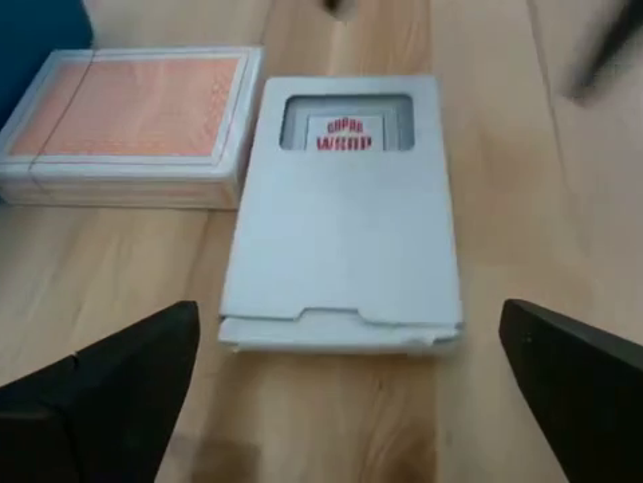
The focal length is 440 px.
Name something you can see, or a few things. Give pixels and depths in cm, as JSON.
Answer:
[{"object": "white card pack", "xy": [342, 213], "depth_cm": 12.4}, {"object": "orange-backed card pack", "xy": [127, 128], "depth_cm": 15.0}]

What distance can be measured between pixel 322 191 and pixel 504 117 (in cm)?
8.5

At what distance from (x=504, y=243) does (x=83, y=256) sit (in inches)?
5.46

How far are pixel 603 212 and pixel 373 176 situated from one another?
7.7 cm

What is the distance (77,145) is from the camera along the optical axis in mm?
148

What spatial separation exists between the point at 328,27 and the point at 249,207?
121mm

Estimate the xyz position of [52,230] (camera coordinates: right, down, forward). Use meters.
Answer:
(-0.096, -0.004, 0.153)

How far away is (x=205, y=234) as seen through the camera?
0.483ft

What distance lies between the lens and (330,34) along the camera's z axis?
201 millimetres

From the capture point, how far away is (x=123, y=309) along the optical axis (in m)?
0.134

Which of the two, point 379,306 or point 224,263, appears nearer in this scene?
point 379,306

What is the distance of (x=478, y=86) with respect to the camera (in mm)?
175

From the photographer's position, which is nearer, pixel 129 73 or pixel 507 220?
pixel 507 220

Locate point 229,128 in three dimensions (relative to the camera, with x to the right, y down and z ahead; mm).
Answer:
(-31, -38, 145)

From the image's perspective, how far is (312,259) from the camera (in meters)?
0.117

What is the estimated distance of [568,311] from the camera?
4.84 inches

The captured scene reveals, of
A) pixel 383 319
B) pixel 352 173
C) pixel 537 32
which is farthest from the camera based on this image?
pixel 537 32

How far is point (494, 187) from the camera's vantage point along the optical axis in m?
0.148
